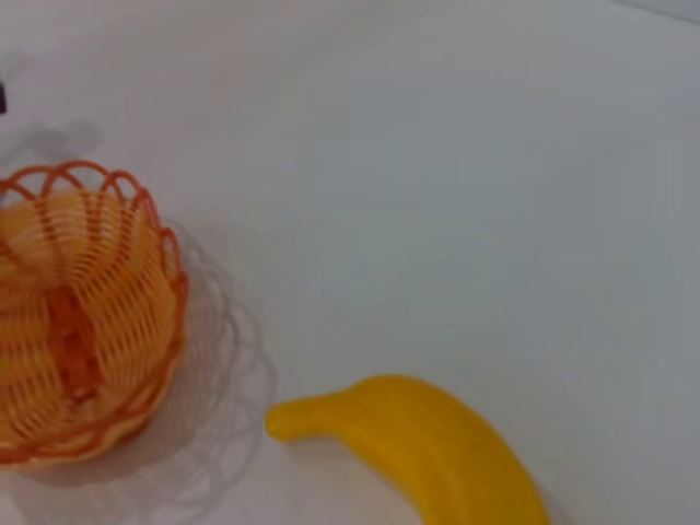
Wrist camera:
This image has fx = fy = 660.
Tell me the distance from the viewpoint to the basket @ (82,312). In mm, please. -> The basket @ (82,312) sits about 307 millimetres away.
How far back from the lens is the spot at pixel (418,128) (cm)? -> Around 37.5 centimetres.
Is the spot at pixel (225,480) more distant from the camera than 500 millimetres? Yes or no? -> no
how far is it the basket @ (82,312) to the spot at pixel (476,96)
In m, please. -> Around 0.244 metres, point to point.
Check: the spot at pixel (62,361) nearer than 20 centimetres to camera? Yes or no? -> no
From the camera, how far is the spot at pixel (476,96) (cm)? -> Looks like 38.8 centimetres.
